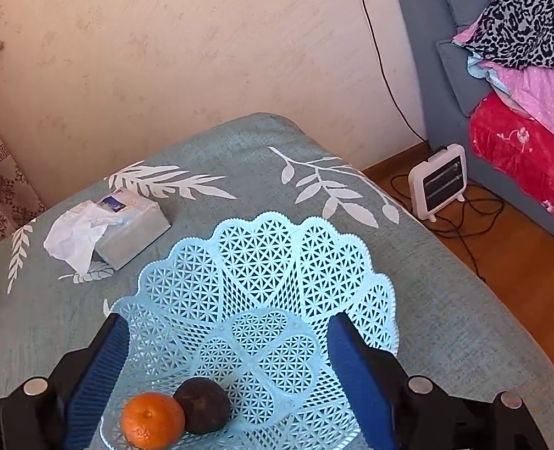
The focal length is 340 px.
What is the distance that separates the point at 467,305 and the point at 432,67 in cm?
138.6

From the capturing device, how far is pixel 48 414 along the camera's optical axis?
0.059 metres

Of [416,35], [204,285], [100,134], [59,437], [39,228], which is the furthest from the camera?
[416,35]

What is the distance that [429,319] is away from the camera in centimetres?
21.8

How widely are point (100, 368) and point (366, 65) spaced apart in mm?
1478

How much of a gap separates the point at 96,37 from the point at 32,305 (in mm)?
972

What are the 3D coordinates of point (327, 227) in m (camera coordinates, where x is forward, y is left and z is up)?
(0.250, -0.037, -0.002)

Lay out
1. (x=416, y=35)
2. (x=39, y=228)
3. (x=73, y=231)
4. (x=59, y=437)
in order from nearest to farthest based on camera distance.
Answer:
(x=59, y=437), (x=73, y=231), (x=39, y=228), (x=416, y=35)

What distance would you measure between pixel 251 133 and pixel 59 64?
896 millimetres

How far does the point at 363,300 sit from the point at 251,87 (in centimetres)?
113.5

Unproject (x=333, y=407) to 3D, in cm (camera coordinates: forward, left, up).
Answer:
(18.5, -3.8, -11.1)

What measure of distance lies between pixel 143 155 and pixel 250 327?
1083mm

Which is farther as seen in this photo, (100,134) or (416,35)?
(416,35)

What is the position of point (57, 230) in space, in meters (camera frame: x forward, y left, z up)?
(0.380, 0.287, -0.006)

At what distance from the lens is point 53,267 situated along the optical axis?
42.5 cm

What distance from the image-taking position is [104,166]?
1.139 m

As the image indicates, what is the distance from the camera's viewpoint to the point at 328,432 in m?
0.165

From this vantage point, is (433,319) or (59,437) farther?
(433,319)

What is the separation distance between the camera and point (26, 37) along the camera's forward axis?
0.795m

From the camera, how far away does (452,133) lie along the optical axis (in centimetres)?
135.6

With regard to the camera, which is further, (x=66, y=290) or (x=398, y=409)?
(x=66, y=290)

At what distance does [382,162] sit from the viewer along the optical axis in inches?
61.62

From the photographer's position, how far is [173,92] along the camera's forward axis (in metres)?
1.104
